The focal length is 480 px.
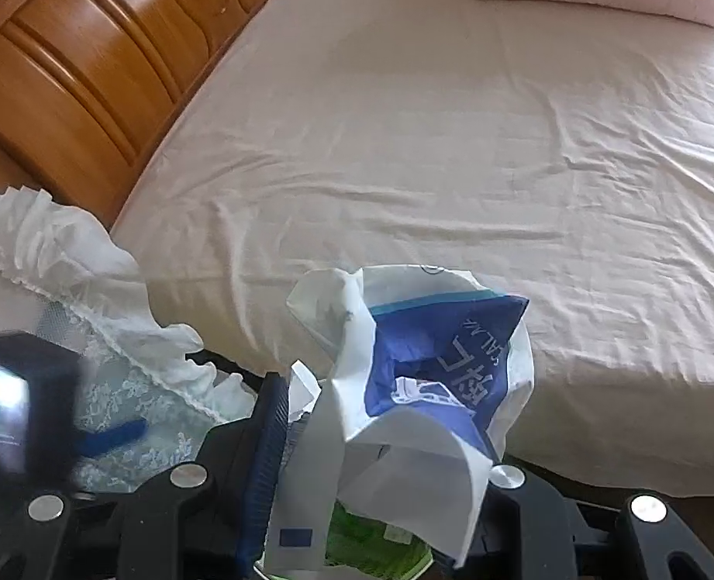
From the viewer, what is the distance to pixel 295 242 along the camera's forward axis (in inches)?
27.93

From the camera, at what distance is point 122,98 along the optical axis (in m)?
0.82

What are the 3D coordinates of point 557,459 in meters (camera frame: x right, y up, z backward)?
(0.274, -0.234, -0.588)

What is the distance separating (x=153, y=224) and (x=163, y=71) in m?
0.36

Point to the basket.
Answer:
[386, 541]

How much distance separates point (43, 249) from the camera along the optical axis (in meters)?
0.37

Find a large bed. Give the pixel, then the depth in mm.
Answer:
[502, 130], 730 mm

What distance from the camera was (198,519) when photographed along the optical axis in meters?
0.07

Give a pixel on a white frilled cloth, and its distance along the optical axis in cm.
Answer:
(37,239), 38.0 cm

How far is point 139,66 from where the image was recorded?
0.84m

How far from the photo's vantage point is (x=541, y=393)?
52.6 centimetres

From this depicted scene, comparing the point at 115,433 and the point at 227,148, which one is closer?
the point at 115,433

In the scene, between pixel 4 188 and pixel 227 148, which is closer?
pixel 4 188

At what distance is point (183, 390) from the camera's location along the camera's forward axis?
1.616 feet

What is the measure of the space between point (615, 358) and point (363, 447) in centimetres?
51.8

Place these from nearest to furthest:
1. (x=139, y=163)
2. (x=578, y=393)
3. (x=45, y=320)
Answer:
(x=45, y=320) < (x=578, y=393) < (x=139, y=163)

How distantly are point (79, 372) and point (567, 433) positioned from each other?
0.54 m

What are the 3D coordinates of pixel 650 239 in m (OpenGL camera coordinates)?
(0.408, 0.065, -0.573)

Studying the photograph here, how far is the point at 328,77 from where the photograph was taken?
2.954ft

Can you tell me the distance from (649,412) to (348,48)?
2.916 feet
